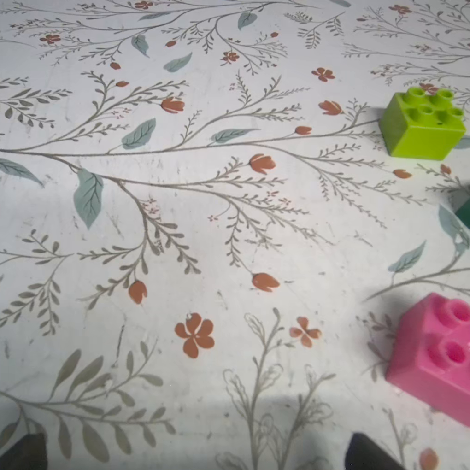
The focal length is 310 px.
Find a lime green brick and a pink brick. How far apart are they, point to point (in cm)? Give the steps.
Lime green brick: at (421, 122), depth ~ 17.0 cm
Pink brick: at (455, 364), depth ~ 9.9 cm
Offset across the image ~ 11.4 cm
Depth offset = 17.0 - 9.9 = 7.1 cm
Distance = sqrt(offset across the image**2 + depth offset**2) = sqrt(11.4**2 + 7.1**2) = 13.4 cm
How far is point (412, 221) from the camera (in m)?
0.159
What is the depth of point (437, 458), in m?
0.106
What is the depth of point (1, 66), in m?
0.224
